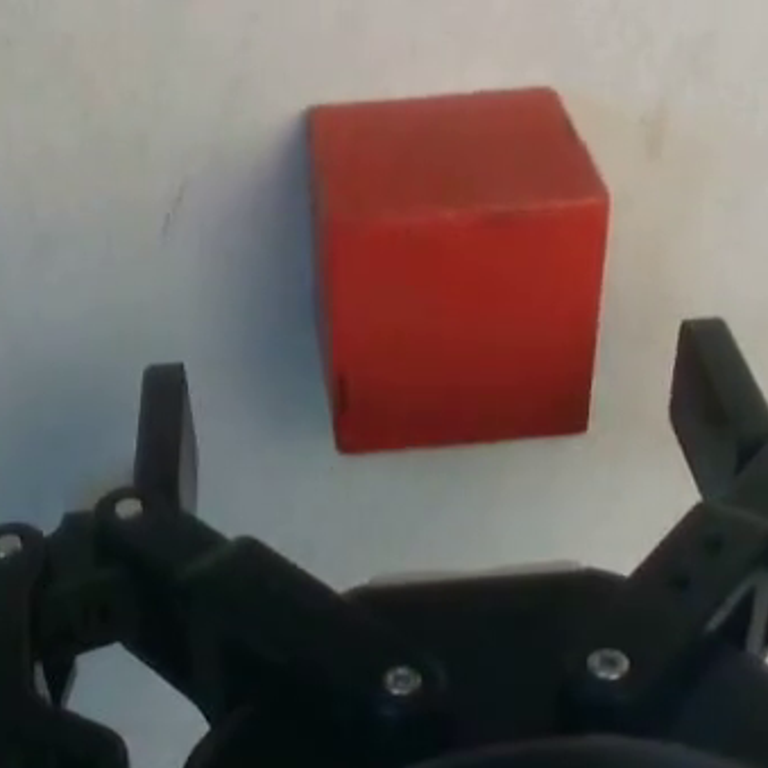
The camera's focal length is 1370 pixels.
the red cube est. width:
4.9 centimeters
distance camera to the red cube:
23.7 centimeters
